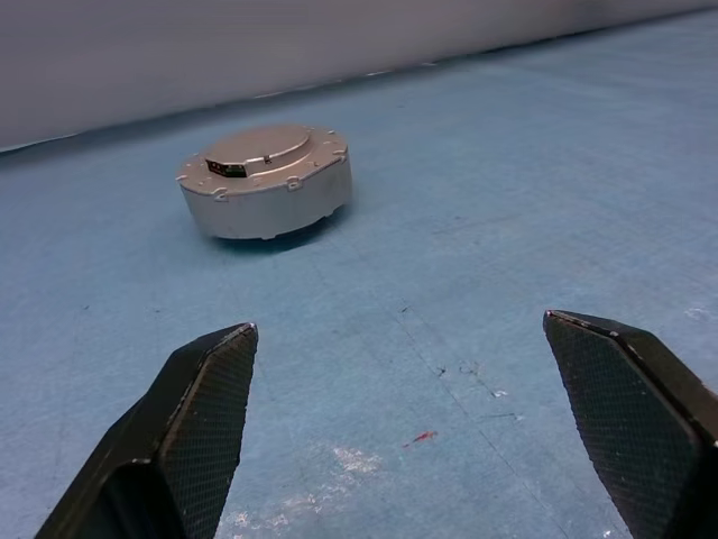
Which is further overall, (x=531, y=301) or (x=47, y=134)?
(x=47, y=134)

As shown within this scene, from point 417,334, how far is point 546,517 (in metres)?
0.071

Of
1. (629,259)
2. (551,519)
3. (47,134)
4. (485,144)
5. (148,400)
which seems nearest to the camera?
(148,400)

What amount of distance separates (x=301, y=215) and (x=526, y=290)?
0.111 metres

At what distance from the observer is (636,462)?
7.2 centimetres

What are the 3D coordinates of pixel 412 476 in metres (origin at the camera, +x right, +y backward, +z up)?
(0.014, -0.120, -0.055)

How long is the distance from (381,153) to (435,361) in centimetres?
18.5

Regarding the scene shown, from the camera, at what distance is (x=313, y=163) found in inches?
8.70

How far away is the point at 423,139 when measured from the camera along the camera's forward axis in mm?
315

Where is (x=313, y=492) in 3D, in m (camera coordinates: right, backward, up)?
(-0.012, -0.118, -0.059)

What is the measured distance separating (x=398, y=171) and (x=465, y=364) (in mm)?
157

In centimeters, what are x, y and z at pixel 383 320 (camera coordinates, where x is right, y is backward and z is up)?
(0.9, -17.0, -1.8)

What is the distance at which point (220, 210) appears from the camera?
214mm

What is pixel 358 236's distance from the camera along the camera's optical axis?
0.218 metres

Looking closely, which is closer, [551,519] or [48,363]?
[551,519]

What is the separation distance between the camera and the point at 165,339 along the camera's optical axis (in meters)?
0.172

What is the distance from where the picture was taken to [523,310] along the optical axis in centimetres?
16.8

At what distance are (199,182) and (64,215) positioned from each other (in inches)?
4.49

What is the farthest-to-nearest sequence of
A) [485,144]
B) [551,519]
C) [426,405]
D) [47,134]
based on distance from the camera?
[47,134], [485,144], [426,405], [551,519]

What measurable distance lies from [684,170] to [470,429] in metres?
0.216

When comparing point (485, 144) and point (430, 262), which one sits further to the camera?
point (485, 144)

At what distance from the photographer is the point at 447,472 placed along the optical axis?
0.393 feet

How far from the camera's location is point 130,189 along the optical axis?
293 mm
